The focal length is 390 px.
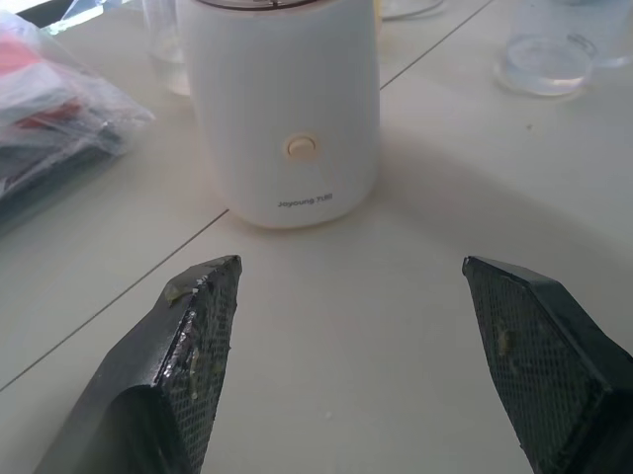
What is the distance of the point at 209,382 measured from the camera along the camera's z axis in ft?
0.241

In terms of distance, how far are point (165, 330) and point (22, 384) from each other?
25.1 centimetres

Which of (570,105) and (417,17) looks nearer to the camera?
(570,105)

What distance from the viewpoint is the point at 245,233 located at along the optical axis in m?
0.298

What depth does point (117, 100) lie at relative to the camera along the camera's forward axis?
373 mm

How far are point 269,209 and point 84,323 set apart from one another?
0.148 meters

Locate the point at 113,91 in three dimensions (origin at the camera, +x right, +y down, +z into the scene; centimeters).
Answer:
(-19.9, -14.5, 38.1)

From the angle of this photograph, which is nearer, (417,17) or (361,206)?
(361,206)

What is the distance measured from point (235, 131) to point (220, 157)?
1.14 inches

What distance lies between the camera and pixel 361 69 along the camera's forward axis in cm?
22.8

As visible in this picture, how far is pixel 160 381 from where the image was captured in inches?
2.23

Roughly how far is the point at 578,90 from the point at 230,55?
1.129 feet

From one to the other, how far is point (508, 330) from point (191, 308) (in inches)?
2.45

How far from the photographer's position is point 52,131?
331 mm

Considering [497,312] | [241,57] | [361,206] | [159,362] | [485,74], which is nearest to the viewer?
[159,362]

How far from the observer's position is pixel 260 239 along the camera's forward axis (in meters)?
0.294

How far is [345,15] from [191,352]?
0.199 metres

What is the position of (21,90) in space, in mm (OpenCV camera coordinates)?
(-255, -128, 334)

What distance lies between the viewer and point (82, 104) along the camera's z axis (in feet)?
1.118

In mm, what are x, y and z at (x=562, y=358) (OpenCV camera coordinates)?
(40, 20, 63)

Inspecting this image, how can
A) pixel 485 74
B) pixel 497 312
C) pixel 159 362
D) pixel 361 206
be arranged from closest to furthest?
1. pixel 159 362
2. pixel 497 312
3. pixel 361 206
4. pixel 485 74

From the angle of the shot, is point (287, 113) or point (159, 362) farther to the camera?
point (287, 113)

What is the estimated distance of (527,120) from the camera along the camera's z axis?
1.151 ft
